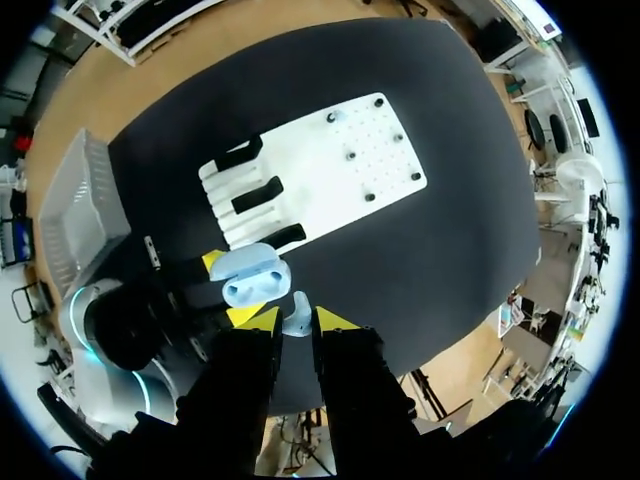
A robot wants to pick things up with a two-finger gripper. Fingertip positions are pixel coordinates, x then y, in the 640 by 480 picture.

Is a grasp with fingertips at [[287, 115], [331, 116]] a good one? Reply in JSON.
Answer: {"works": false, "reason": "finger_hits_object"}

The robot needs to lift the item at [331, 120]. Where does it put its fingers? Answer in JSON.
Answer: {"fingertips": [[332, 108], [339, 127]]}

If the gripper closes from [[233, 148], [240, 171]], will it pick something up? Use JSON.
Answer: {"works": true}

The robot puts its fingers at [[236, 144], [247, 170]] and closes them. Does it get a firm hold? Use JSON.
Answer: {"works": true}

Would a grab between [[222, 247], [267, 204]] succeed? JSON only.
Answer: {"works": false, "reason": "finger_hits_object"}

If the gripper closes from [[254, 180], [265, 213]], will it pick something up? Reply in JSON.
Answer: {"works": true}

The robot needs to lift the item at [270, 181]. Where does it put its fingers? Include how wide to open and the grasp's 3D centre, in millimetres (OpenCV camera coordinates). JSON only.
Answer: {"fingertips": [[253, 182], [266, 211]], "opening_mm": 42, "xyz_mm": [-59, -47, 262]}

